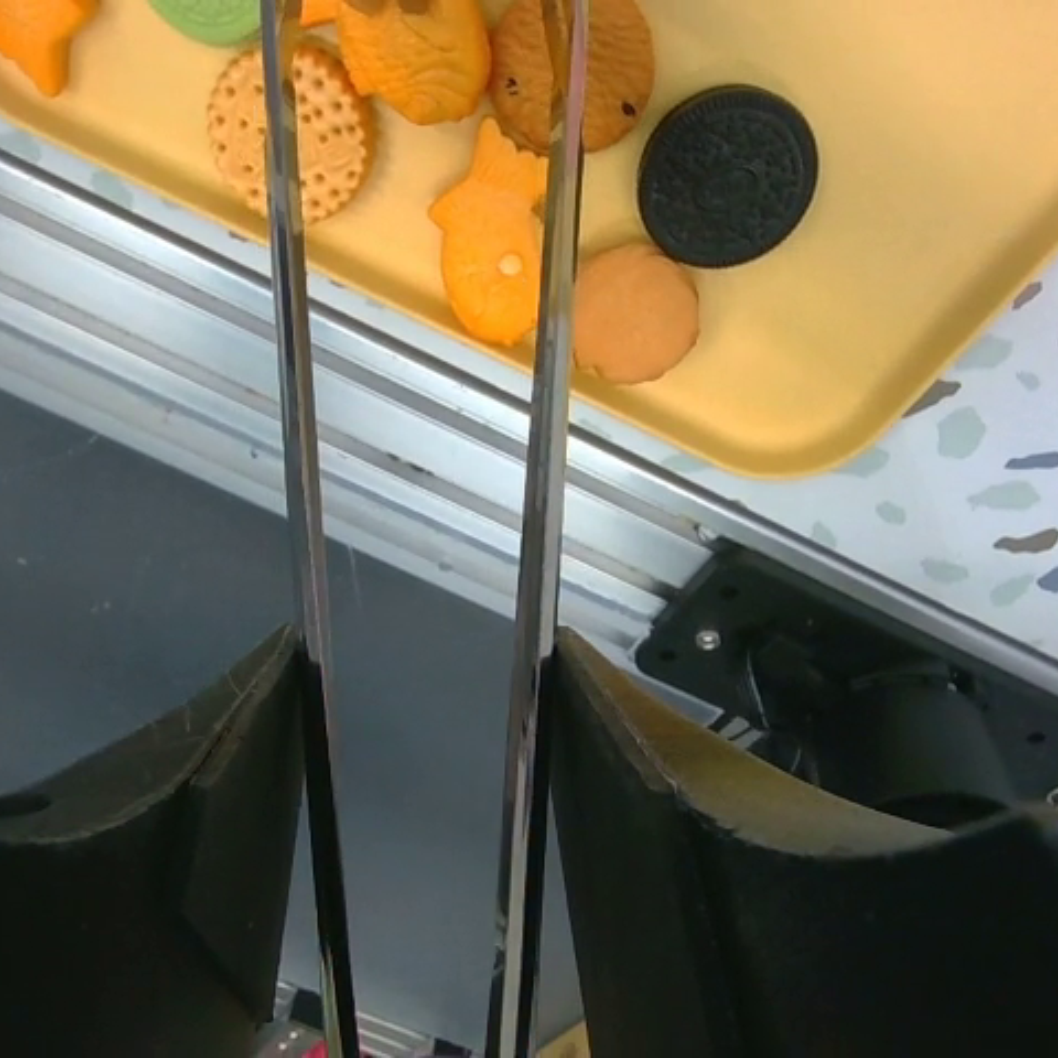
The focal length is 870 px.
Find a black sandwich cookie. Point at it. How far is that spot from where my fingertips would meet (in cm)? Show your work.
Where the fingertips would meet: pixel (426, 647), depth ≈ 14.9 cm
Black sandwich cookie: pixel (726, 173), depth ≈ 22.4 cm
Ahead = object depth − fingertip depth = 22.4 − 14.9 = 7.5 cm
Right of the fingertips ≈ 7.7 cm
Down from the fingertips ≈ -11.4 cm
Total distance = √(ahead² + right² + down²) = √(7.5² + 7.7² + (-11.4)²) = 15.7 cm
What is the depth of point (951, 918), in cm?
3.9
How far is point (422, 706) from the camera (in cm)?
40.1
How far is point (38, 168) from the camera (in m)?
0.274
